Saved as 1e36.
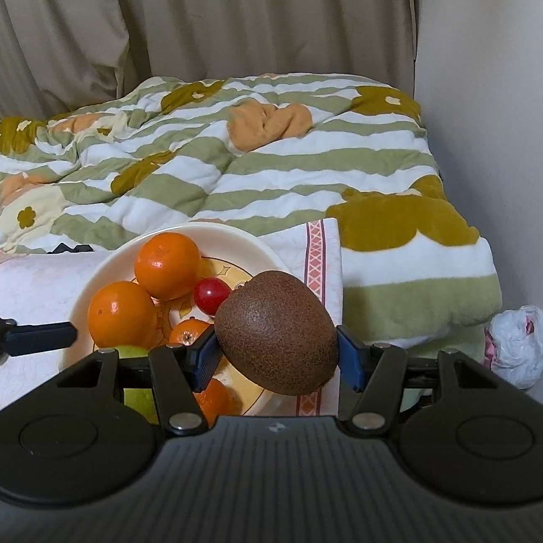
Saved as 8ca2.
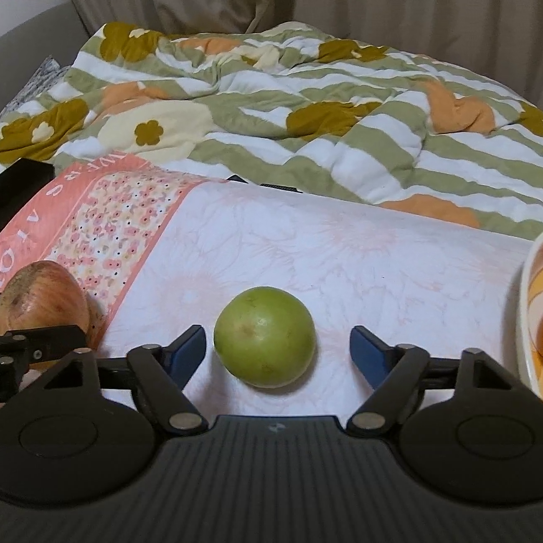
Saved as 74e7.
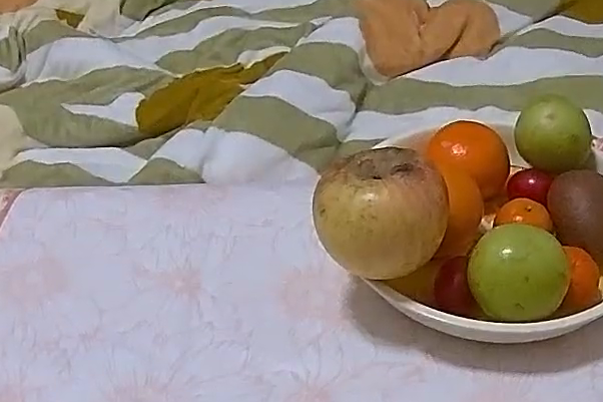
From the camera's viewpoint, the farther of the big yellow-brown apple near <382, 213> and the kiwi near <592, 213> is the kiwi.
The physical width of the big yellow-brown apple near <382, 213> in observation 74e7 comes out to 70 mm.
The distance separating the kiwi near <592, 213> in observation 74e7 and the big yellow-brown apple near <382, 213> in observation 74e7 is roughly 143 mm.
